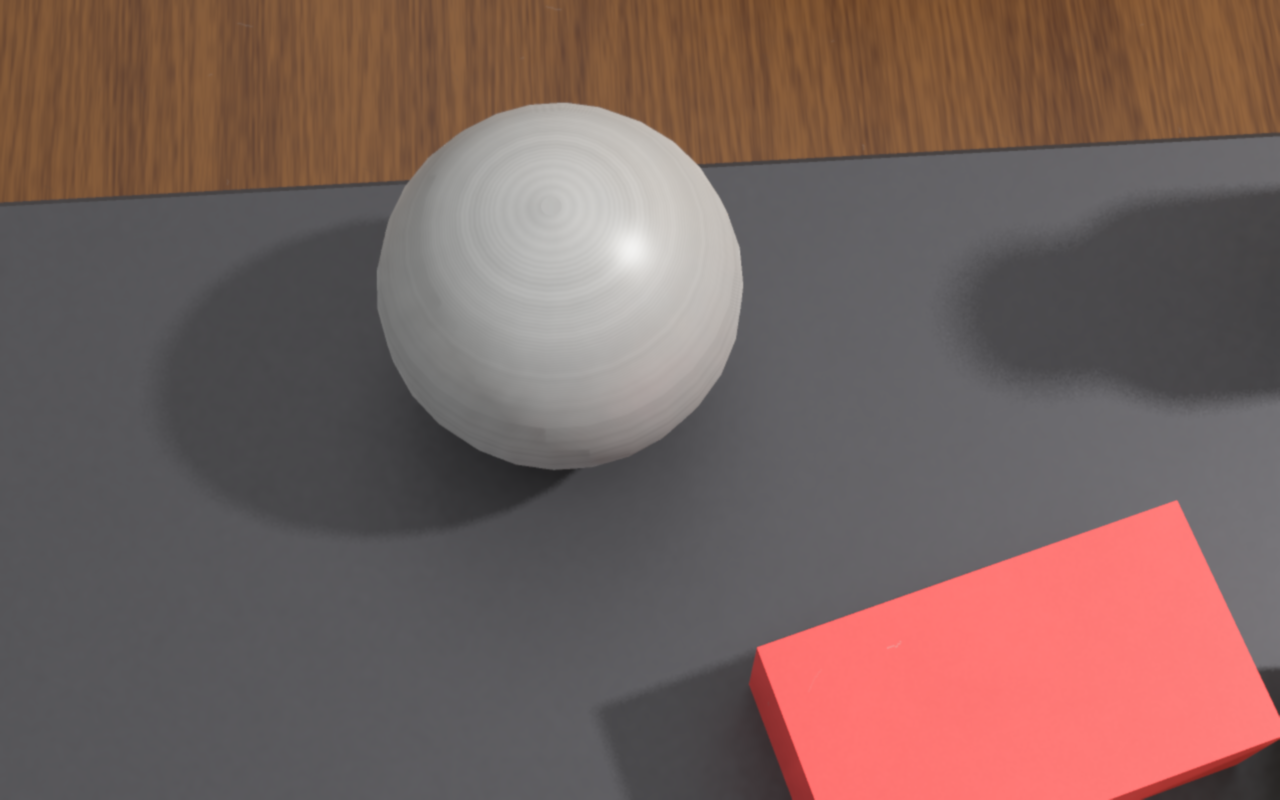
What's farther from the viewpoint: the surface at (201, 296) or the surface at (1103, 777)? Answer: The surface at (201, 296)
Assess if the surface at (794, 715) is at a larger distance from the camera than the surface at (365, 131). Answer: Nope
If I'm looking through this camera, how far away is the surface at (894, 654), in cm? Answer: ~33.1 cm
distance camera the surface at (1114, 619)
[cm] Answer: ~33.3 cm
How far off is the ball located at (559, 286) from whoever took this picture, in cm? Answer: ~31.9 cm
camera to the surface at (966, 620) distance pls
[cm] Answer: ~33.3 cm
